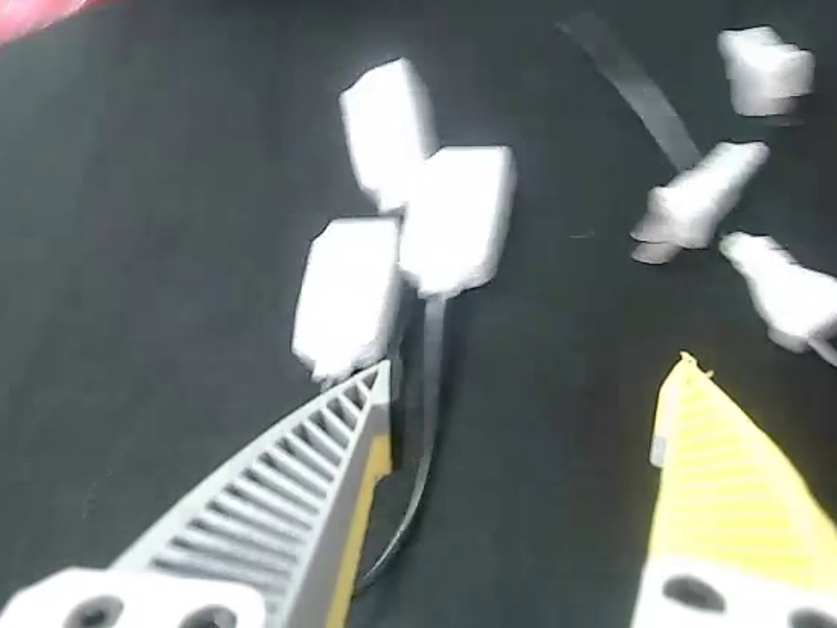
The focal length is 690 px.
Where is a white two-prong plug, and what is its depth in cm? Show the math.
Position in the image: (686, 208)
Endpoints: (649, 262), (729, 143)
Apparent size = √((729 - 649)² + (262 - 143)²) = 143 px
Real size ≈ 5.1 cm
Depth = focal length × real size / apparent size = 690 × 5.1 / 143 = 24.6 cm
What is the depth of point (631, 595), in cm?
19.1
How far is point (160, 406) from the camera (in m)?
0.256
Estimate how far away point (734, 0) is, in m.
0.263
